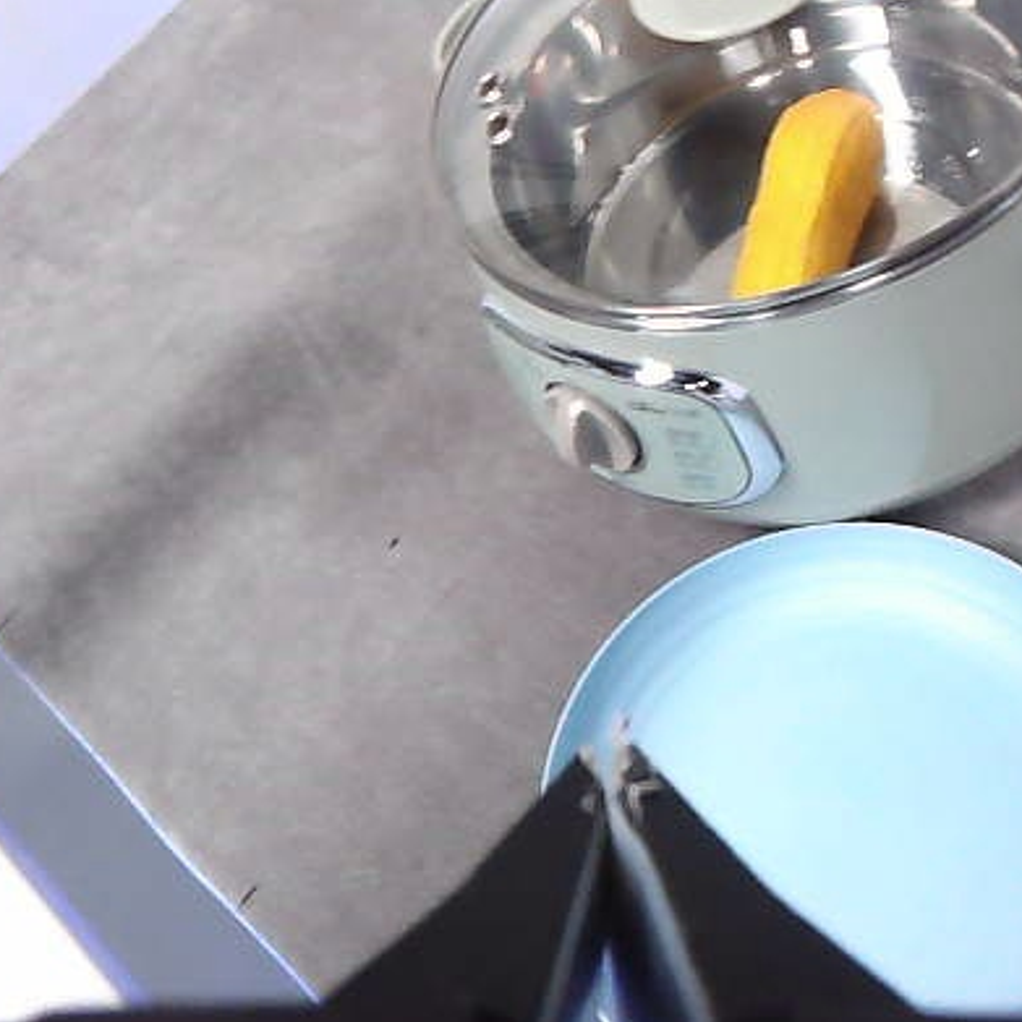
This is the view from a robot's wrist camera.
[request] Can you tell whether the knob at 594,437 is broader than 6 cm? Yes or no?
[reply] No
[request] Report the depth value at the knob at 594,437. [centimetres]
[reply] Around 39.7 cm
